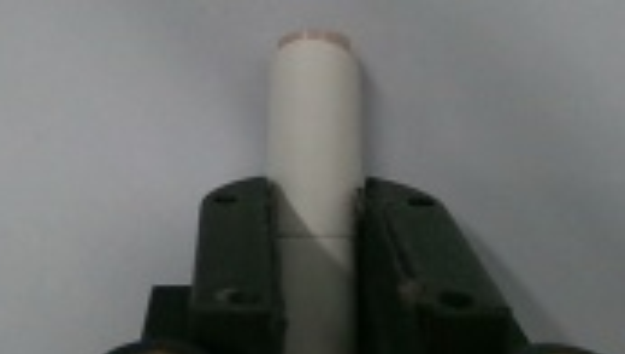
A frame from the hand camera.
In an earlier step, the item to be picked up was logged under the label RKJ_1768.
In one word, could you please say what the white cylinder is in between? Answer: Jaws
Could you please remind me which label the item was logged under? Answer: RKJ_1768
Measure the straight-line distance from the spot at pixel [319, 352] to the point at [312, 139]. A rough figure will do. Answer: 24 millimetres
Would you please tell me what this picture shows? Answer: A white cylindrical object with a pinkish-brown end sits between two dark gripper jaws against a plain grey background.
Which is the more distant of the spot at pixel [243, 77] and the point at [312, 139]? Answer: the spot at pixel [243, 77]
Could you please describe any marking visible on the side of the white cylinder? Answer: A thin dark line runs across the lower part of the white cylinder.
